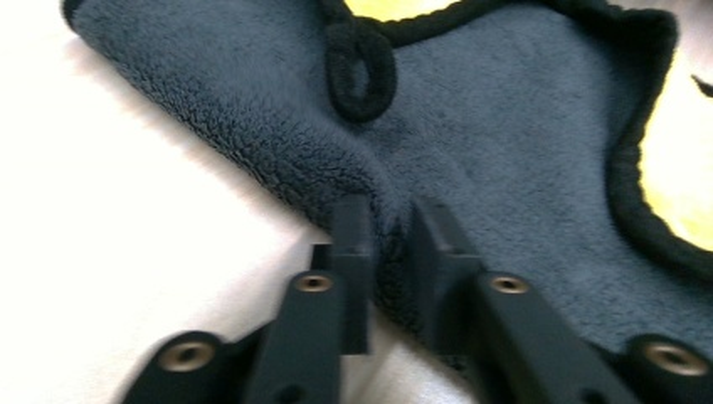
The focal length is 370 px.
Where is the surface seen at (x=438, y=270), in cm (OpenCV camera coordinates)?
(1.7, 1.4, 7.4)

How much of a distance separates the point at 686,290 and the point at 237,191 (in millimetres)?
127

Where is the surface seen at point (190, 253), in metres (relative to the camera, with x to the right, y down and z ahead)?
(-0.049, 0.015, 0.107)

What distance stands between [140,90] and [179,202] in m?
0.038

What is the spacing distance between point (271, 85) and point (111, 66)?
60mm

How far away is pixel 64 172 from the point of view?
114 mm

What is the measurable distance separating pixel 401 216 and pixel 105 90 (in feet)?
0.338

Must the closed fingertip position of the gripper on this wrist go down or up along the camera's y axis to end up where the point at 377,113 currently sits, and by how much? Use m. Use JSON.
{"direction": "up", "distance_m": 0.035}

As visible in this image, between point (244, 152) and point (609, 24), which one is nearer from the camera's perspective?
point (244, 152)

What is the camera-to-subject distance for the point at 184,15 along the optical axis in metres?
0.121

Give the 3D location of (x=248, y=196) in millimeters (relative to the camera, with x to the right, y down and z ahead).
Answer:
(-29, -2, 98)

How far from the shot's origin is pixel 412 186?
4.15 inches

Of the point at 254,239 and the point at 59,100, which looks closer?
the point at 254,239

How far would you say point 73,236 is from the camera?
4.13 inches

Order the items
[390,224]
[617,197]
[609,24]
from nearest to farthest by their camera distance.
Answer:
[390,224]
[617,197]
[609,24]

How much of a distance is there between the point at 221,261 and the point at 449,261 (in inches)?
2.65

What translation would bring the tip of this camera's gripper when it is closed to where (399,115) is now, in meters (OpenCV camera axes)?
(0.005, -0.037, 0.010)

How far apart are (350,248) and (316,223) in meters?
0.025

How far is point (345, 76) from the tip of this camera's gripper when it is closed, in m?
0.052

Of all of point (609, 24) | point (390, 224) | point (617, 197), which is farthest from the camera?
point (609, 24)

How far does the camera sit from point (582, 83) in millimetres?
162

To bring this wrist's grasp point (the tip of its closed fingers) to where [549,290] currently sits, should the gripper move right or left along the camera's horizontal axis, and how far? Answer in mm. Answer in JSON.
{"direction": "right", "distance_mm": 41}

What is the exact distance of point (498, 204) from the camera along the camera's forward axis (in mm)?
111

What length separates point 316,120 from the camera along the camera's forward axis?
107mm

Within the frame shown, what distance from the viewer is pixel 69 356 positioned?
0.091m

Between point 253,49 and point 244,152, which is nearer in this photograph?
point 244,152

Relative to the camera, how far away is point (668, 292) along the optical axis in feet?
0.327
